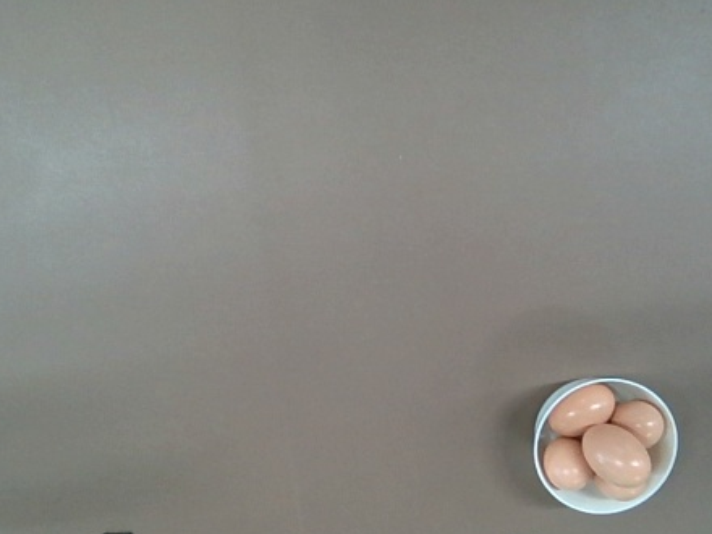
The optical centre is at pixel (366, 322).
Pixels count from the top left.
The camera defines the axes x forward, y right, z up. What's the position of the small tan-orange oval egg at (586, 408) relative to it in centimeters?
(51.8, 18.2, -7.1)
